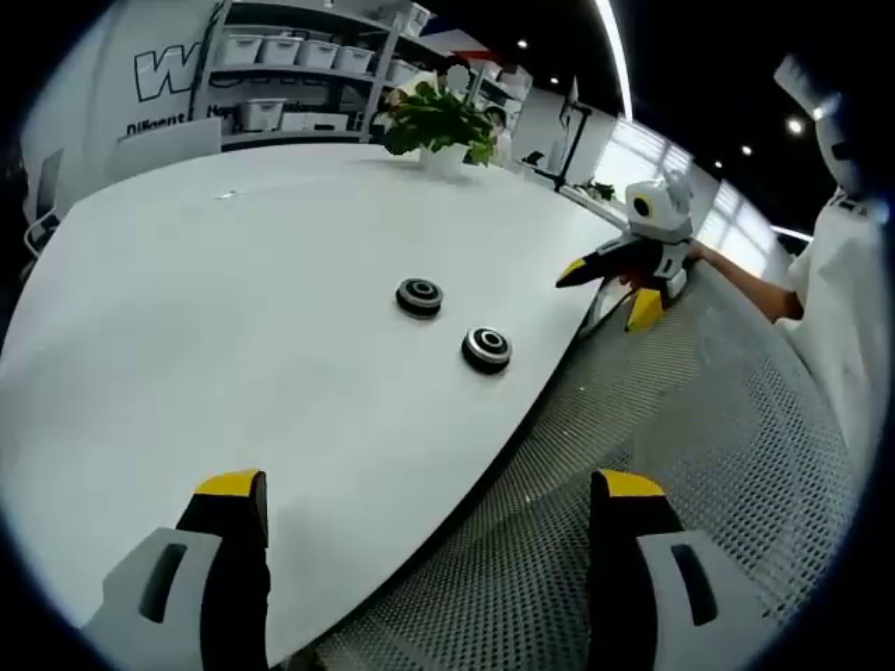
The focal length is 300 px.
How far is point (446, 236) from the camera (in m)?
0.442
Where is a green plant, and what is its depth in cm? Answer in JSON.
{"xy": [434, 119], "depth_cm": 69.5}
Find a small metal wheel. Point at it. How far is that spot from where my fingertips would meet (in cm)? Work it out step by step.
Where the fingertips would meet: pixel (449, 479), depth ≈ 11.6 cm
Small metal wheel: pixel (485, 350), depth ≈ 24.3 cm
Forward = object depth - fingertip depth = 24.3 - 11.6 = 12.7 cm
Right of the fingertips ≈ 3.4 cm
Down from the fingertips ≈ -5.1 cm
Total distance = sqrt(forward^2 + right^2 + down^2) = sqrt(12.7^2 + 3.4^2 + (-5.1)^2) = 14.1 cm
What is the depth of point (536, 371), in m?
0.265
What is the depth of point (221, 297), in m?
0.218
